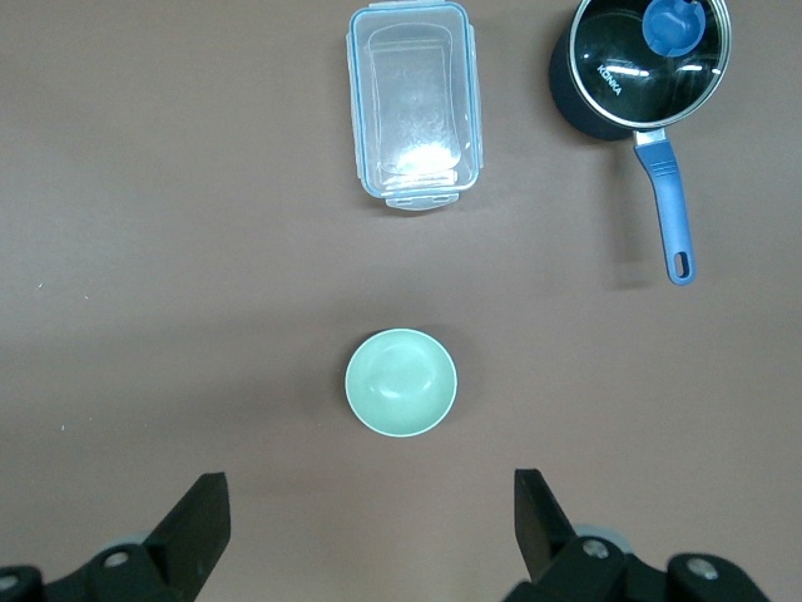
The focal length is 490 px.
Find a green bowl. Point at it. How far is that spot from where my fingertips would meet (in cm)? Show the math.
Where the fingertips would meet: at (372, 479), depth ≈ 16.4 cm
Green bowl: at (402, 373), depth ≈ 63.2 cm
Forward = object depth - fingertip depth = 63.2 - 16.4 = 46.8 cm
Right of the fingertips ≈ 0.9 cm
Down from the fingertips ≈ 3.1 cm
Total distance = √(forward² + right² + down²) = √(46.8² + 0.9² + 3.1²) = 46.9 cm
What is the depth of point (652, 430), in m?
0.647
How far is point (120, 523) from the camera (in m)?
0.654
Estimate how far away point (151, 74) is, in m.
0.584
